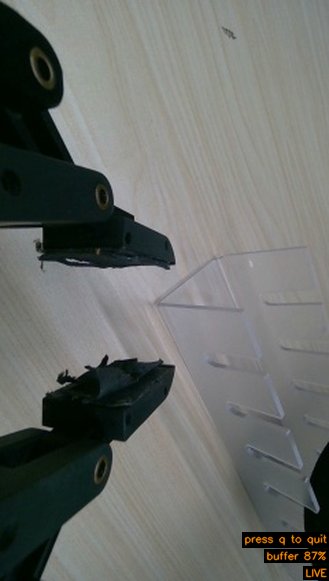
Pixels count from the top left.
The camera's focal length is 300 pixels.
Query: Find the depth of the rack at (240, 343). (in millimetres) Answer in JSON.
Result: {"estimate_mm": 148}
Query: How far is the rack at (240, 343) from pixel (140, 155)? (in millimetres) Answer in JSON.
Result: {"estimate_mm": 128}
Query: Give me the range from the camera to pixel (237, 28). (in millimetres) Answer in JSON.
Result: {"estimate_mm": 240}
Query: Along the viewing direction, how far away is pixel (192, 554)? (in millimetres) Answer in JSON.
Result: {"estimate_mm": 213}
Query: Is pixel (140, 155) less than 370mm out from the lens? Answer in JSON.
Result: {"estimate": true}
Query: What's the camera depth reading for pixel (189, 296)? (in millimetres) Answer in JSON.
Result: {"estimate_mm": 210}
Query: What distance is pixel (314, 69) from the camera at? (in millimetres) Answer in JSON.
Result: {"estimate_mm": 314}
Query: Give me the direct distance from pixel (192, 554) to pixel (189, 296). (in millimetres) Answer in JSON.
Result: {"estimate_mm": 186}
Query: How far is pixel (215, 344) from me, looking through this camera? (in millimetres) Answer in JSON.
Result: {"estimate_mm": 164}
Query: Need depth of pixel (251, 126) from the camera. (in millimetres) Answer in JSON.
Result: {"estimate_mm": 251}
